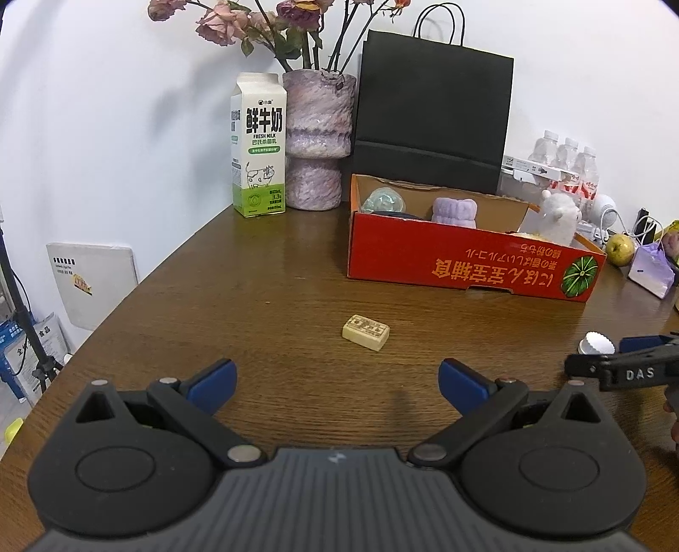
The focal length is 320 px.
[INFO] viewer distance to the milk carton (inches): 16
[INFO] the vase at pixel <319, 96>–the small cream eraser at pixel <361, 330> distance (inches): 15
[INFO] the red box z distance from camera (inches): 12
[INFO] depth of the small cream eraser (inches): 9
